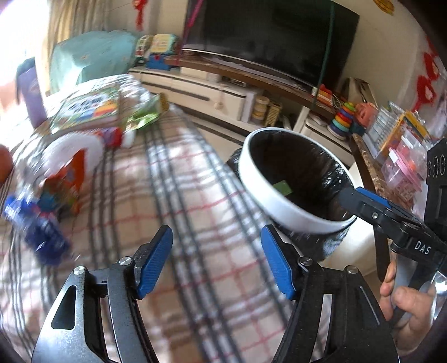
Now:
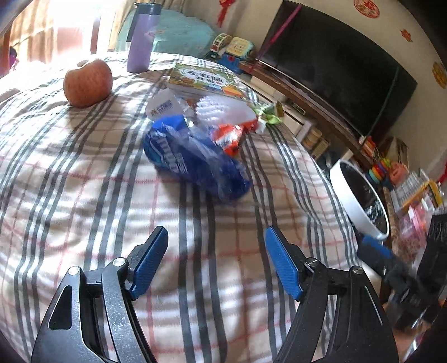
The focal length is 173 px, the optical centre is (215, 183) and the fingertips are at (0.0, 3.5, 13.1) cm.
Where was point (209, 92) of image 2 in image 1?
[74, 126]
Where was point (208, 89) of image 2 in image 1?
[77, 122]
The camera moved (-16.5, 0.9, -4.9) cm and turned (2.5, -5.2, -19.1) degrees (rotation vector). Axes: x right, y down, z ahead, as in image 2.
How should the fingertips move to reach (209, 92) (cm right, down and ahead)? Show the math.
Same point in image 1: (74, 126)
Lens distortion: too large to triangulate
Estimated depth ≈ 28.8 cm
Right of the camera ≈ -1.1 cm
Down from the camera ≈ -17.0 cm
From the fingertips = (right, down, depth) − fingertips = (-1.1, -17.0, 28.8) − (0.0, 3.5, 13.1) = (-1.1, -20.5, 15.7) cm
Would closing now pinch that exact spot? no
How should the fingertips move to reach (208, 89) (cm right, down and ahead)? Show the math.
Same point in image 1: (77, 122)
Lens distortion: too large to triangulate
Estimated depth ≈ 29.4 cm
Right of the camera ≈ -1.3 cm
Down from the camera ≈ -17.9 cm
From the fingertips = (right, down, depth) − fingertips = (-1.3, -17.9, 29.4) − (0.0, 3.5, 13.1) = (-1.3, -21.4, 16.3) cm
Would closing now pinch that exact spot? no
